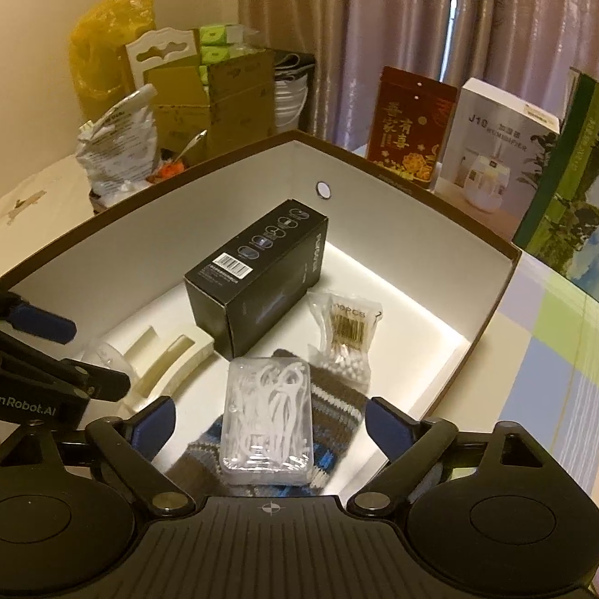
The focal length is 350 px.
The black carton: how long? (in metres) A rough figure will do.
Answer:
0.13 m
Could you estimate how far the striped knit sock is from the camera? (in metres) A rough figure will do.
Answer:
0.24 m
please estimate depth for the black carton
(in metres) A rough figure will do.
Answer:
0.24 m
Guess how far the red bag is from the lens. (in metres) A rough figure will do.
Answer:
0.40 m
